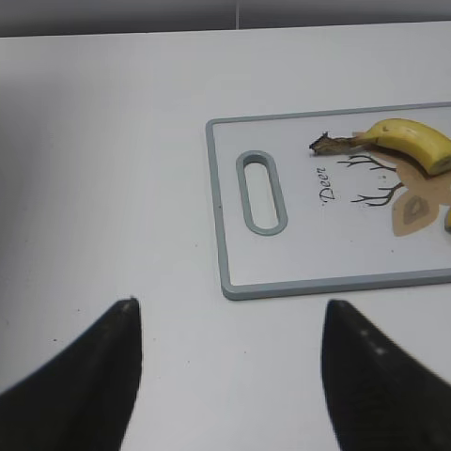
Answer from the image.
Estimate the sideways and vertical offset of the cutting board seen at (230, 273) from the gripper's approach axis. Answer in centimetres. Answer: right: 0.2, down: 11.5
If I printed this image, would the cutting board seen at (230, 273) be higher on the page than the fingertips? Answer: yes
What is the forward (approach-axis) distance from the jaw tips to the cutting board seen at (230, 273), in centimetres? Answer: 24.7
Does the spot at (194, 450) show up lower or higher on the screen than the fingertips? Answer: lower
